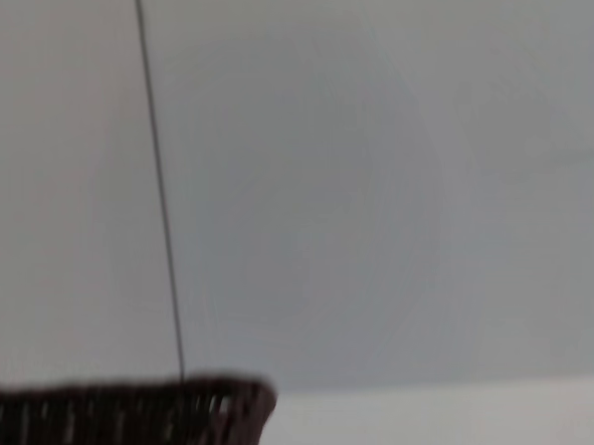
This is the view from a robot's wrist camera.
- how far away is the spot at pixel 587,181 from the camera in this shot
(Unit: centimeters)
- 38.5 centimeters
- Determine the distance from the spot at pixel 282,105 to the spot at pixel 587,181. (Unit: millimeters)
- 200 millimeters
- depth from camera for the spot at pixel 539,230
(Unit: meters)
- 0.392 meters
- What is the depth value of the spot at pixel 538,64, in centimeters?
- 38.2 centimeters
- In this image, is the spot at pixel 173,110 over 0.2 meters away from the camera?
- yep
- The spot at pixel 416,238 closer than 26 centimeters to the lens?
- nope
